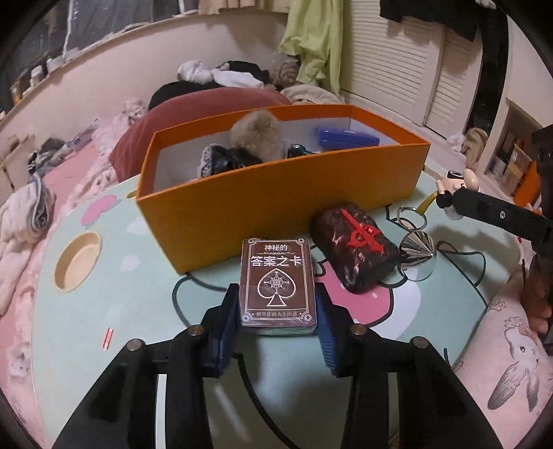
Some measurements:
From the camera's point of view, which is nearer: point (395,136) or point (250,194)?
point (250,194)
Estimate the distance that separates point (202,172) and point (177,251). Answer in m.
0.054 m
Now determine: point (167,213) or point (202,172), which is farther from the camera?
point (202,172)
